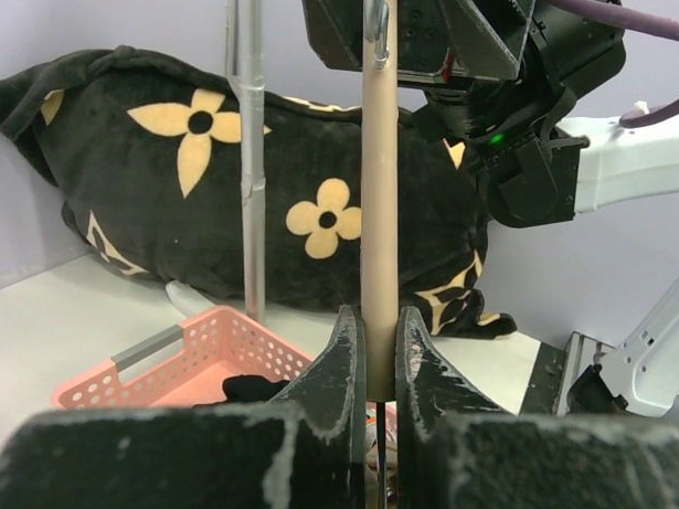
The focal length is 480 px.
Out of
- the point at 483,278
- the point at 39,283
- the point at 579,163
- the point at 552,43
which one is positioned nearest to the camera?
the point at 552,43

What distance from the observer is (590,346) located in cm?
76.2

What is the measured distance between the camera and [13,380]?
57.8 centimetres

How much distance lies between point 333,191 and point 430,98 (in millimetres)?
357

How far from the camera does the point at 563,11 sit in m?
0.256

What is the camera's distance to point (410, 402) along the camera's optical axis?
0.080 m

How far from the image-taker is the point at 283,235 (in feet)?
2.127

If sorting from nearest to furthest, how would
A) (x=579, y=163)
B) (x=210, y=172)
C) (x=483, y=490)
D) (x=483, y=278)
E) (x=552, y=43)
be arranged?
(x=483, y=490) → (x=552, y=43) → (x=579, y=163) → (x=210, y=172) → (x=483, y=278)

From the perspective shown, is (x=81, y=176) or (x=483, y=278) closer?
(x=81, y=176)

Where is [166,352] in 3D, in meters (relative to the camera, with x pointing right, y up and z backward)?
(-0.192, -0.110, -0.556)

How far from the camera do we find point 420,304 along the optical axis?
0.687 meters

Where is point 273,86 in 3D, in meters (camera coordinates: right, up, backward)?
(-0.123, 0.318, -0.924)

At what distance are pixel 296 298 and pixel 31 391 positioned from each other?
32.7cm

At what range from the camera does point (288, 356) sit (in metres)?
0.562

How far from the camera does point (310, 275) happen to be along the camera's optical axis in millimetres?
681

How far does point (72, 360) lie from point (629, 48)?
805 millimetres

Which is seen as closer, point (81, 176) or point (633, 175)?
point (633, 175)

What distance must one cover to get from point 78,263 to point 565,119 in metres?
0.737

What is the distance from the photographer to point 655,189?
31.9cm

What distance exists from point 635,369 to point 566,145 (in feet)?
0.872

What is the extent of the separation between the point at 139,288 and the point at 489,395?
0.537 m

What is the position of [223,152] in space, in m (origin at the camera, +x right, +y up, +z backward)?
(-0.145, 0.129, -0.626)

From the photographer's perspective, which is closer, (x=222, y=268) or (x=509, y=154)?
(x=509, y=154)
